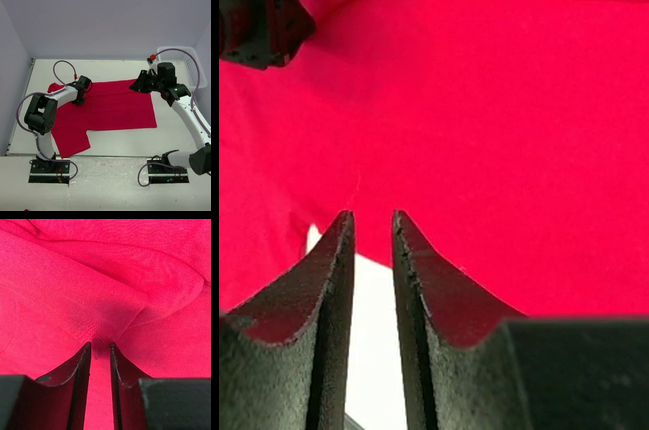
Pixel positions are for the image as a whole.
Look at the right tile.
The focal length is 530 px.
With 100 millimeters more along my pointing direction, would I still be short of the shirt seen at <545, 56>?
yes
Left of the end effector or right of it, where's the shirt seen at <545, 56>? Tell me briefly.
Right for the shirt seen at <545, 56>.
